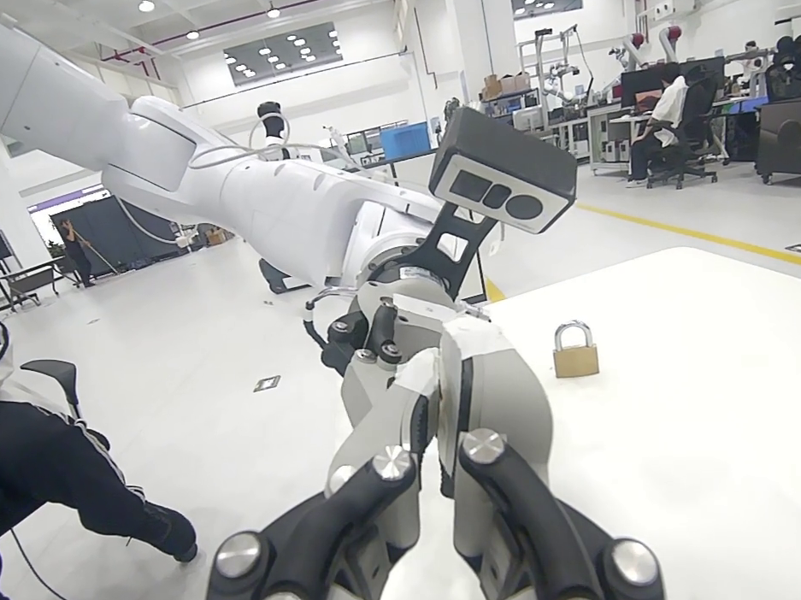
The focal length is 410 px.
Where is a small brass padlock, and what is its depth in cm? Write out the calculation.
Location: (570, 360)
Edge pixels: (554, 350), (595, 347)
Size in the image = sqrt((595 - 554)^2 + (350 - 347)^2) = 41 px
Real size ≈ 4.1 cm
Depth = focal length * real size / size in the image = 410 * 4.1 / 41 = 41.0 cm
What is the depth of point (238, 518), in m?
1.263
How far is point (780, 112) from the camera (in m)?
3.081
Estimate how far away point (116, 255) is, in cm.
516.9
